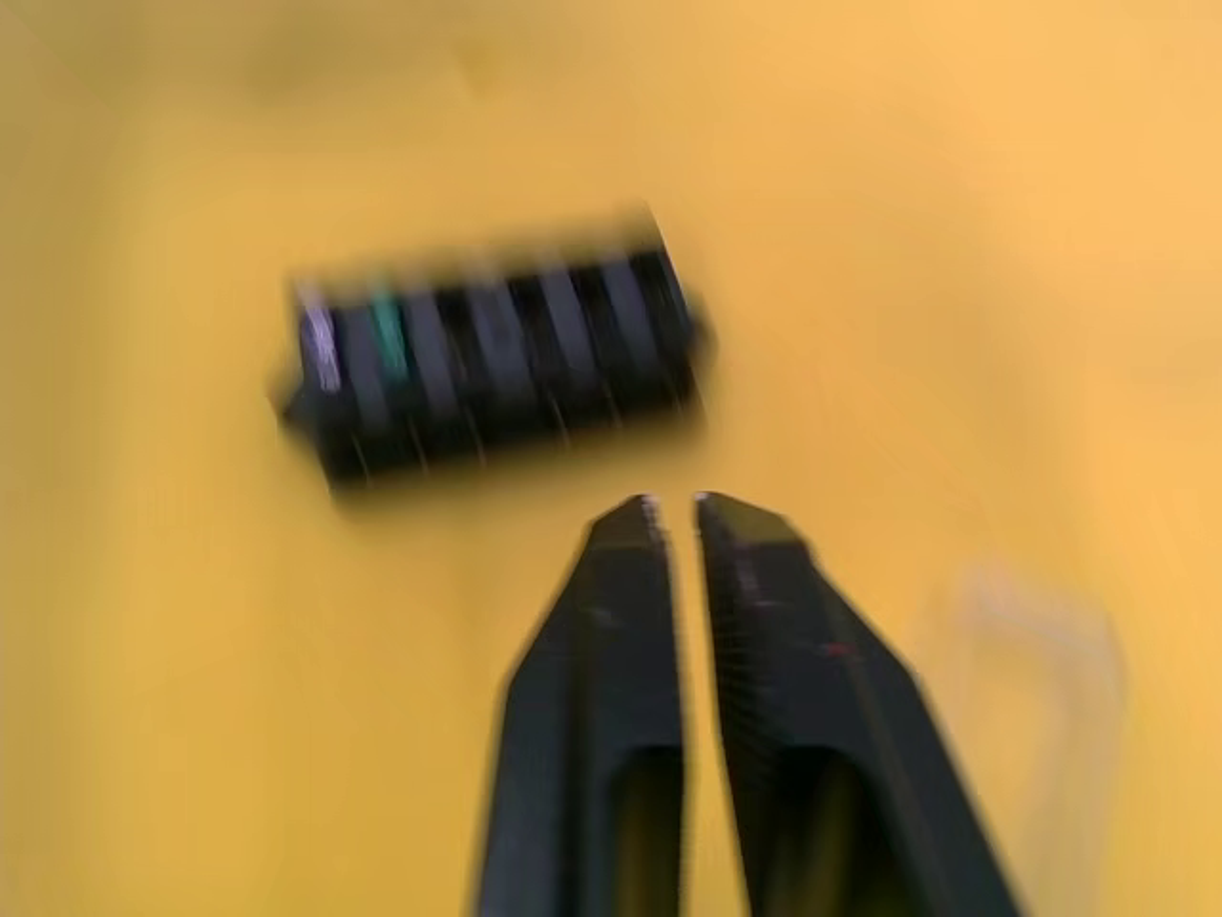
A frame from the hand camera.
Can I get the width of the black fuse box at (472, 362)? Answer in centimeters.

~4.1 centimeters

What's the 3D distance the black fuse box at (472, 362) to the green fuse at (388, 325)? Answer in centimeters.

~2.0 centimeters

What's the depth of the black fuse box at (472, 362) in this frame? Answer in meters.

~0.163 meters

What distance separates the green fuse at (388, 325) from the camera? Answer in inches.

~6.4 inches

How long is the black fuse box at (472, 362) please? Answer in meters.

~0.089 meters

